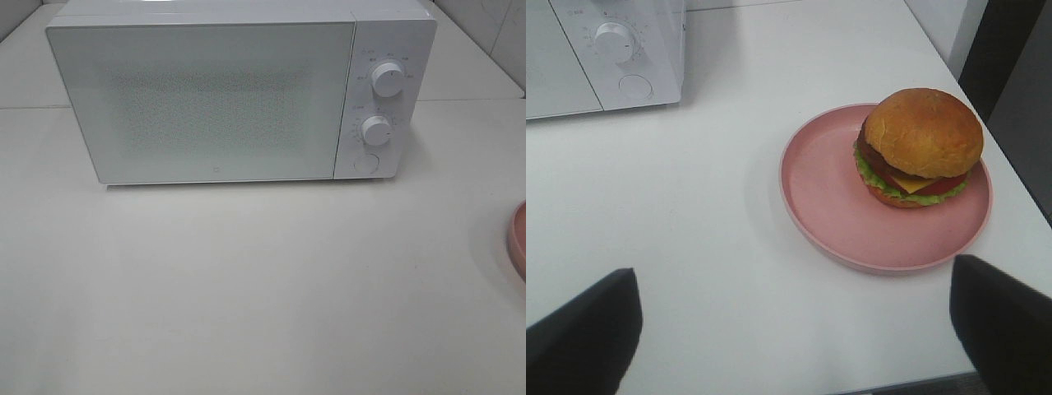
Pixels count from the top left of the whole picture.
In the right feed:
tool tip to the pink plate at 831,194: 12.1 inches
